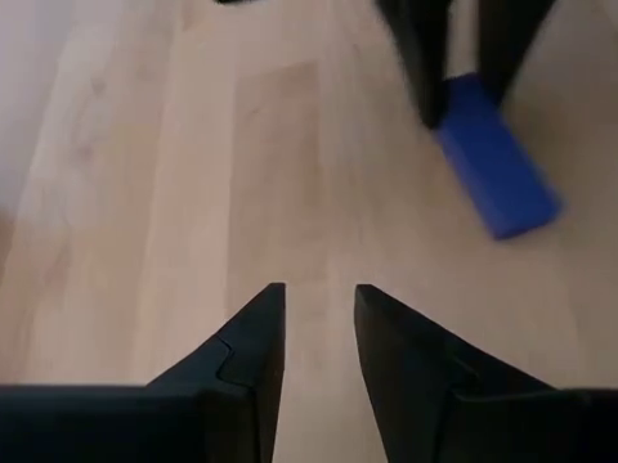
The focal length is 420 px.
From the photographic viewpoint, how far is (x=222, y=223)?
0.684 feet

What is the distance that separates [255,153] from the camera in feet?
0.723

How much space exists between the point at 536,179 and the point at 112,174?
217 millimetres

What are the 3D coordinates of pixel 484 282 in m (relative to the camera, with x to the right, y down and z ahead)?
(0.070, 0.020, 0.170)

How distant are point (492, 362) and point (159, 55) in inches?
10.82

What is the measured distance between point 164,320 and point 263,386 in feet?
0.477

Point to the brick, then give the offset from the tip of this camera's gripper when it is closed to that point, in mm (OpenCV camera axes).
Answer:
(497,162), offset (74, -49, 67)

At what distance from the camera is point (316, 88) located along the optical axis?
0.227 meters

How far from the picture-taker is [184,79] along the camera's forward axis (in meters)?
0.255

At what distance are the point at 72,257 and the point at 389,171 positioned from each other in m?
0.175

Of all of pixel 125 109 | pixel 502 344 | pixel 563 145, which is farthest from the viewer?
pixel 125 109

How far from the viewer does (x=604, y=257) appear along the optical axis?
0.536 feet

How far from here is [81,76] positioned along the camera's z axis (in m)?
0.280

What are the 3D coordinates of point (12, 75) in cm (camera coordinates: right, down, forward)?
(-22.4, -11.8, 30.1)

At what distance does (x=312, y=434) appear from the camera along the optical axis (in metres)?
0.162

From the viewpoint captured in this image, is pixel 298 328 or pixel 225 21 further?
pixel 225 21

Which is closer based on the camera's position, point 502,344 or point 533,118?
point 502,344

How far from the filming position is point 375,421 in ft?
0.522
